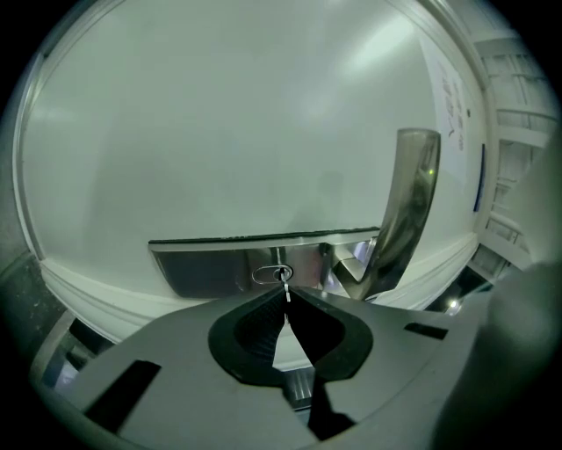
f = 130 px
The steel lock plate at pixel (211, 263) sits 4.3 inches from the camera.
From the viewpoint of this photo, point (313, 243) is 4.6 inches away.
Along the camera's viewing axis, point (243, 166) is 3.6 inches out.
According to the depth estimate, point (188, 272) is 4.3 inches from the camera.
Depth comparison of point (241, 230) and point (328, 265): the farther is point (328, 265).
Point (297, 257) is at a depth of 4.7 inches.
